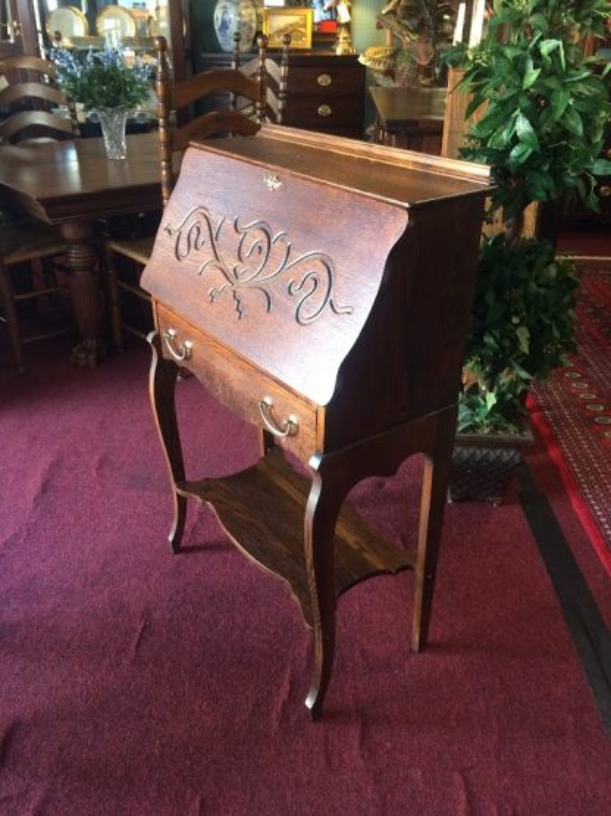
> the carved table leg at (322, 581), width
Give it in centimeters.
~5.2 centimeters
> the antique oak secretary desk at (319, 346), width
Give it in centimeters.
~59.6 centimeters
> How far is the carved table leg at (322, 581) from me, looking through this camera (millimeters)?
~2122 millimeters
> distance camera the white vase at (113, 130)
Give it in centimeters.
~366.3 centimeters
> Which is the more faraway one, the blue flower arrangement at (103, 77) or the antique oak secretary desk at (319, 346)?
The blue flower arrangement
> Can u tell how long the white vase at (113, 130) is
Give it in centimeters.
~17.2 centimeters
